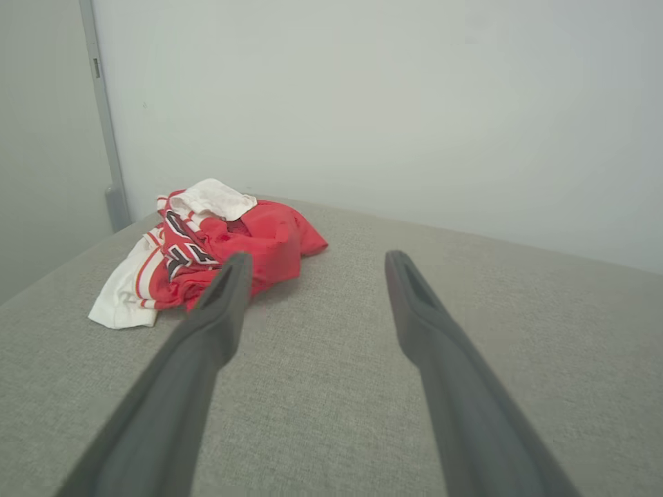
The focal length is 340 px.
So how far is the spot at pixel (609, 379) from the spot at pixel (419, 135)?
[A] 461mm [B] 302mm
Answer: [A] 461mm
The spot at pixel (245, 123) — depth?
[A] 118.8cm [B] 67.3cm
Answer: [B] 67.3cm
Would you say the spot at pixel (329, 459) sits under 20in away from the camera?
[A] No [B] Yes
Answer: [B] Yes
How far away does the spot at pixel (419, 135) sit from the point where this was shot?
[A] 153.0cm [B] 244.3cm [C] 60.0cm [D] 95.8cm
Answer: [C] 60.0cm
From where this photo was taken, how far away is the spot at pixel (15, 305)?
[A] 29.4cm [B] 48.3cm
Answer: [A] 29.4cm
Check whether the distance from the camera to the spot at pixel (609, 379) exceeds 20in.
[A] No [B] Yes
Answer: [A] No
